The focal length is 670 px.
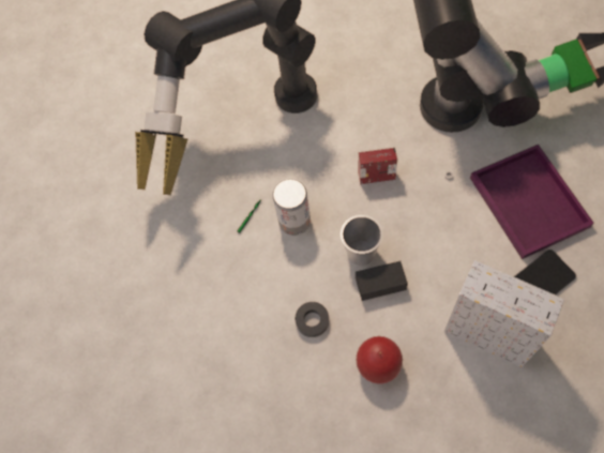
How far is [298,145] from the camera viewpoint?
4.760ft

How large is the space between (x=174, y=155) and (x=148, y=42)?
0.217 metres

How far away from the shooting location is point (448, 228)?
1342 mm

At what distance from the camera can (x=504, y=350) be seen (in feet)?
3.875

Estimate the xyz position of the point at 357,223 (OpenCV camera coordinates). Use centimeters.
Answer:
(10.6, -0.6, 128.6)

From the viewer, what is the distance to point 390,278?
4.153 ft

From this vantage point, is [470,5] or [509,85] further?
[509,85]

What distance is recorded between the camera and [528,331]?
1055 millimetres

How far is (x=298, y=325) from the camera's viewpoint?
4.133 feet

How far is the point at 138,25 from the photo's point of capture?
1.626 meters

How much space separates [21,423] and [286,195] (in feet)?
2.055

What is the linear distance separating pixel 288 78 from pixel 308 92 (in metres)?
0.077

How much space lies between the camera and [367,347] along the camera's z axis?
3.867ft

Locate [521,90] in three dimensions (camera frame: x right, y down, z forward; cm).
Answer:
(42.2, -26.2, 126.6)

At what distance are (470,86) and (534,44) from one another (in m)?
0.335

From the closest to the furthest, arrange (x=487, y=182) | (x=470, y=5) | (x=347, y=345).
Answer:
(x=470, y=5)
(x=347, y=345)
(x=487, y=182)

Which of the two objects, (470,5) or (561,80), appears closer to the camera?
(470,5)
